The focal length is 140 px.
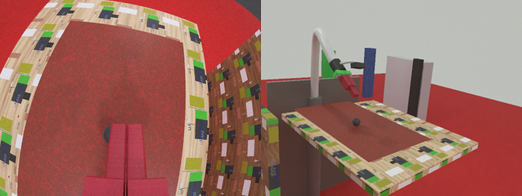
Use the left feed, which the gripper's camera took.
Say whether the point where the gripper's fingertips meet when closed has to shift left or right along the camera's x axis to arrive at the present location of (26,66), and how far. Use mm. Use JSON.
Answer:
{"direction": "left", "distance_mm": 281}

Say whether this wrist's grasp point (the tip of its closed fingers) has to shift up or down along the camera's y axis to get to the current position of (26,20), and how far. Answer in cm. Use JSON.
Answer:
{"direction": "up", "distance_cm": 104.8}

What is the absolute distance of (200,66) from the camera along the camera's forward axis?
0.363 metres

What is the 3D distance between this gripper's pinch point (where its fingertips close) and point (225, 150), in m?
0.605

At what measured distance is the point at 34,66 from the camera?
28.7 cm

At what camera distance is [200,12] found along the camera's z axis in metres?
1.717

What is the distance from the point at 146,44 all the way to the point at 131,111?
0.194 metres

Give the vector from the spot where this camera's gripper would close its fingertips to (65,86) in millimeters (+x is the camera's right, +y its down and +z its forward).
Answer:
(-145, -57, 160)

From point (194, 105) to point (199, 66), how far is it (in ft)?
0.439

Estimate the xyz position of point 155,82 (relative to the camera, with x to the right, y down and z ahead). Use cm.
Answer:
(6.0, -3.7, 32.0)

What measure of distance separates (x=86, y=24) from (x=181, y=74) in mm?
313

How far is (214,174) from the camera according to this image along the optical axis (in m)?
0.492

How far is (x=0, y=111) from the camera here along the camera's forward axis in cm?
23.4

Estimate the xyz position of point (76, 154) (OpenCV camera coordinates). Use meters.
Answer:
(-0.109, 0.115, 0.242)

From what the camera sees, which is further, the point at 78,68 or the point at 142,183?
the point at 78,68

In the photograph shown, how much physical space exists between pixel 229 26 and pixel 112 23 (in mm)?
2623

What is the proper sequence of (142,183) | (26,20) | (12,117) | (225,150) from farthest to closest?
(26,20)
(225,150)
(12,117)
(142,183)

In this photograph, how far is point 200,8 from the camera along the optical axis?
1781mm

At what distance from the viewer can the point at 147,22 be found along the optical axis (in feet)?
1.281

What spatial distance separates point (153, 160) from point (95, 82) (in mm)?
211

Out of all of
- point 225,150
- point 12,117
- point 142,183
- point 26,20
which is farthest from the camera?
point 26,20

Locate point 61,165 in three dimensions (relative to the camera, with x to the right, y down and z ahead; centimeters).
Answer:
(-14.1, 13.9, 22.9)

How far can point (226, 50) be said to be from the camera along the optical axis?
1.508 meters

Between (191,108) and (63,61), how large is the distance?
13.51 inches

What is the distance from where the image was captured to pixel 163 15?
1.374 feet

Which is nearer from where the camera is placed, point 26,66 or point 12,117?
point 12,117
